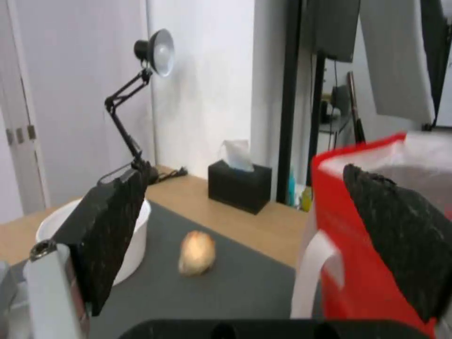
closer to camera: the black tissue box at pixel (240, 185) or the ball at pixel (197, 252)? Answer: the ball
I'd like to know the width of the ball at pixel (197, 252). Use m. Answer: roughly 0.084 metres
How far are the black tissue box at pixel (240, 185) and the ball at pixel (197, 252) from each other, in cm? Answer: roughly 29.5 centimetres
